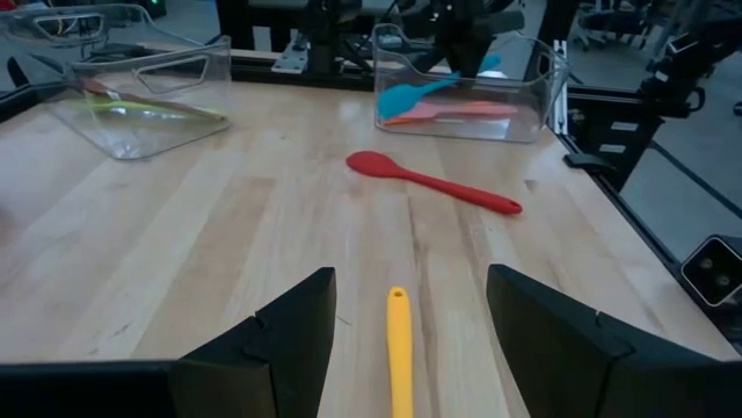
Q1. How far must you still advance to be level with the yellow spatula located at <399, 355>, in cm? A rough figure will do.
A1. 10

